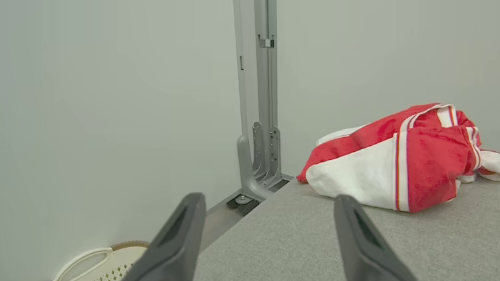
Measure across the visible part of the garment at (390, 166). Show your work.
Actual size ≈ 18.8 cm
Edge pixels: (316, 191), (479, 138)
Size in the image = √((479 − 316)² + (191 − 138)²) = 171 px
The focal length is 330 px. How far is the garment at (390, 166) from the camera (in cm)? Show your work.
Distance = focal length × actual size ÷ size in the image = 330 × 18.8 ÷ 171 = 36.3 cm
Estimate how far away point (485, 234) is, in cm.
32.1
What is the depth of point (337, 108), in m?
0.869
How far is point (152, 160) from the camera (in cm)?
69.9
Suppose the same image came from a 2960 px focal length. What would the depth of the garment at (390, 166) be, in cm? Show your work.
Distance = focal length × actual size ÷ size in the image = 2960 × 18.8 ÷ 171 = 325.4 cm
